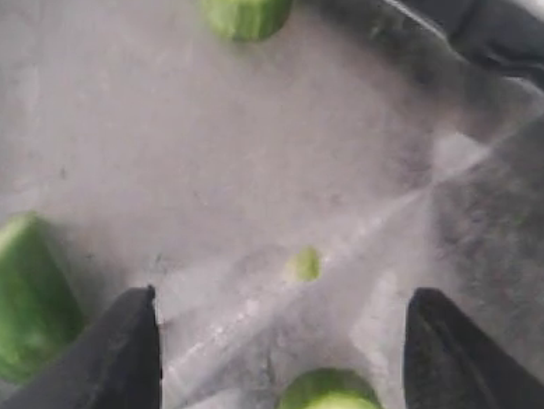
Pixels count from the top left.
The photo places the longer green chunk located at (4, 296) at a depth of 13.6 centimeters.
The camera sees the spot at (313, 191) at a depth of 16.4 centimeters.
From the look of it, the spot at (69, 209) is 15.7 centimeters from the camera.
